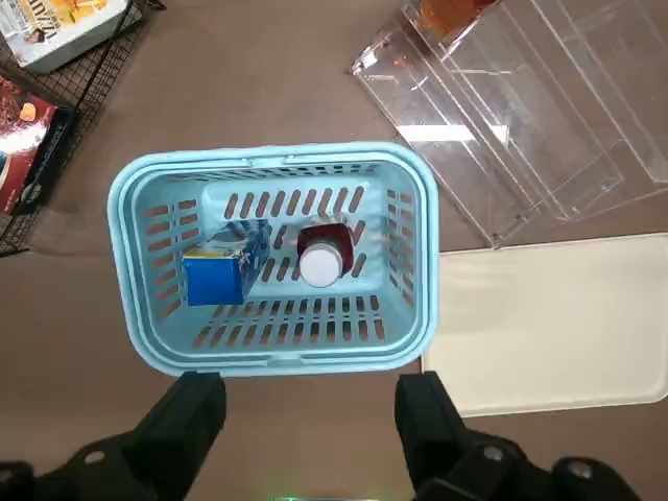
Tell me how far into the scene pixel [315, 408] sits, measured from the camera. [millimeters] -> ~635mm
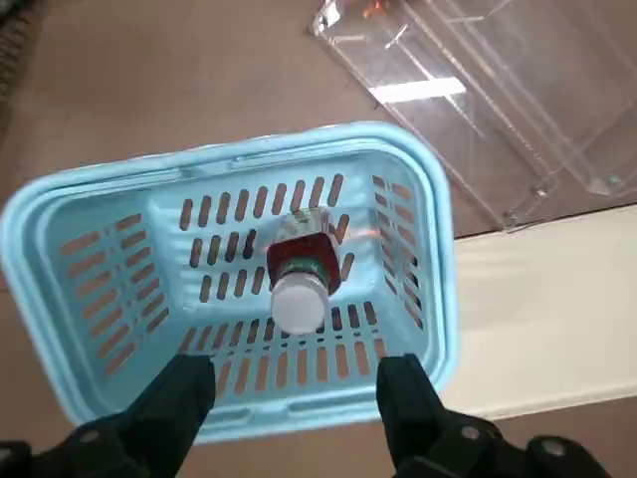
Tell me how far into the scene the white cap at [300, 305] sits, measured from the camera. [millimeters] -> ~258mm
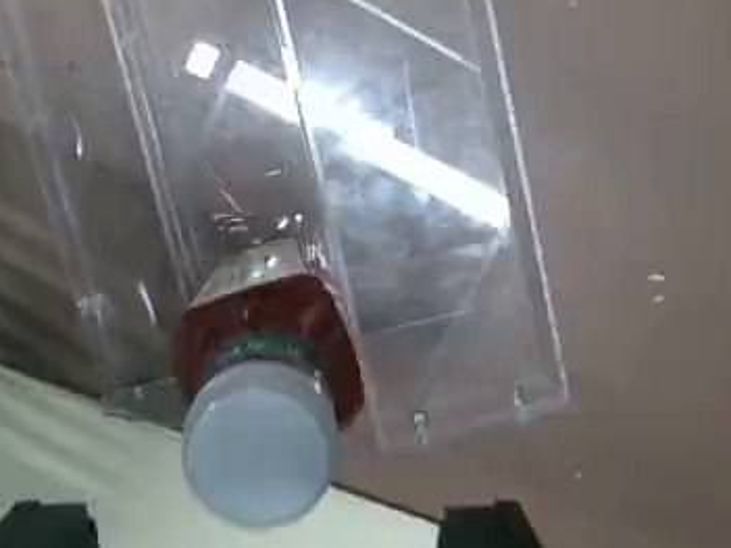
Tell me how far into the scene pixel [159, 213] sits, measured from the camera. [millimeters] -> ~462mm
